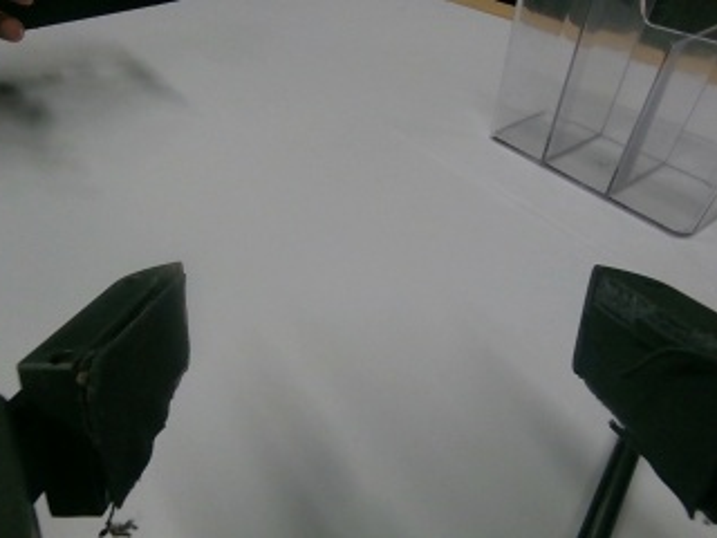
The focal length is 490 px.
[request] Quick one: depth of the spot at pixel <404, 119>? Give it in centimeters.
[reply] Depth: 33.5 centimeters.
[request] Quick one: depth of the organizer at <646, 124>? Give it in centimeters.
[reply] Depth: 23.1 centimeters.
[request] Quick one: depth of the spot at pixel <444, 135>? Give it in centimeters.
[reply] Depth: 31.8 centimeters.
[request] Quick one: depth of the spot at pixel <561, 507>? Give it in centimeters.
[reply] Depth: 15.3 centimeters.
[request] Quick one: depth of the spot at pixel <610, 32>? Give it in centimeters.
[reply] Depth: 22.7 centimeters.
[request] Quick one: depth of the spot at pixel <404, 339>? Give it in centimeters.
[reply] Depth: 20.0 centimeters.
